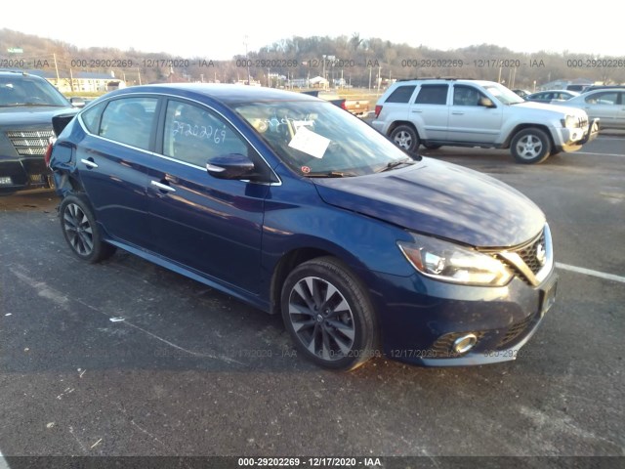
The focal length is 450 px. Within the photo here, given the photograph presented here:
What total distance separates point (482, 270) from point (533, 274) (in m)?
0.42

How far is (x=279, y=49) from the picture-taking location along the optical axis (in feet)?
198

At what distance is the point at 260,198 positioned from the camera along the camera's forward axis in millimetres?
2895

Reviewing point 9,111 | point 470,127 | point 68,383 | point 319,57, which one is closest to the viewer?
point 68,383

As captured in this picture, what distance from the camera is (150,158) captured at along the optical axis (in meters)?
3.52

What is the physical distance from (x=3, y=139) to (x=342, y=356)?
595 cm

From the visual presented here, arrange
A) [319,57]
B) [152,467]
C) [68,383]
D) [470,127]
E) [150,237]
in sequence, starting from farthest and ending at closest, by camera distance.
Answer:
[319,57] > [470,127] > [150,237] > [68,383] > [152,467]

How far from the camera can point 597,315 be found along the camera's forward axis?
3.42 metres

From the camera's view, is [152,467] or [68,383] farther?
[68,383]

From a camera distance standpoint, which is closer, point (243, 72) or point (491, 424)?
point (491, 424)

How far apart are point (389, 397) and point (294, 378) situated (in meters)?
0.58

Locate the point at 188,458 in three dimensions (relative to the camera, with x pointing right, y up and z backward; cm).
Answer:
(-59, -108, -215)

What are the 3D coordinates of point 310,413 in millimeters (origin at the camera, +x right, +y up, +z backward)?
(-13, -977, -2439)

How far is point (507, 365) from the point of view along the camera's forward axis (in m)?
2.82

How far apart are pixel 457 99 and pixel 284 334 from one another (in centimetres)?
929

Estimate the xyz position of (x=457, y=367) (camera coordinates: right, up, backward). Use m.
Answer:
(0.92, -0.85, -2.85)

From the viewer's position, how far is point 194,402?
8.27ft

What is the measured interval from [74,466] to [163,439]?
0.40 meters

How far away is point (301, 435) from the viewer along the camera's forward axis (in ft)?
7.50

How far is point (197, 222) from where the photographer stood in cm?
322

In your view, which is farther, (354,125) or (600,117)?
(600,117)

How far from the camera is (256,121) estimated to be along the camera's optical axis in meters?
3.16

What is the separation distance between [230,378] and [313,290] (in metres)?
0.74
